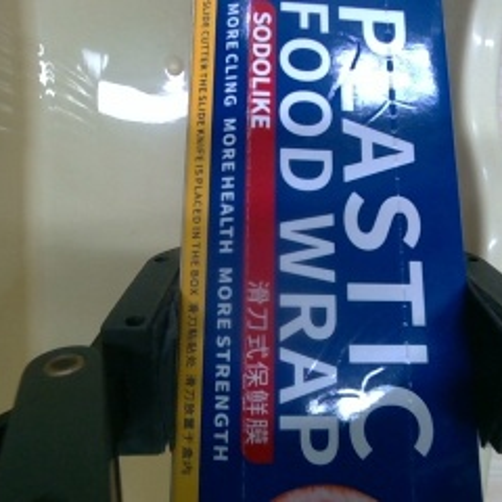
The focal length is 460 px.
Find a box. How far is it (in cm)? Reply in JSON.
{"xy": [325, 400], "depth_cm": 7.9}
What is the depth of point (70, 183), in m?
0.227
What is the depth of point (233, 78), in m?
0.091
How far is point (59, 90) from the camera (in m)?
0.220
